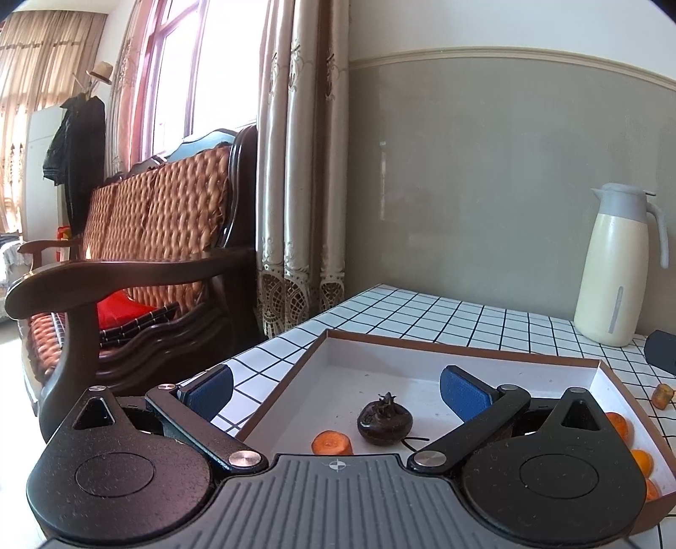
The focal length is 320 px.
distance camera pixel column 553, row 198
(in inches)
18.9 inches
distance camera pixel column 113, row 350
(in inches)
21.4 inches
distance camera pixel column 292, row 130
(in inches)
23.0 inches
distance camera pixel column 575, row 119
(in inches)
16.2 inches
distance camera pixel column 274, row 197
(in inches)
25.0 inches
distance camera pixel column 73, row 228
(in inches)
56.6 inches
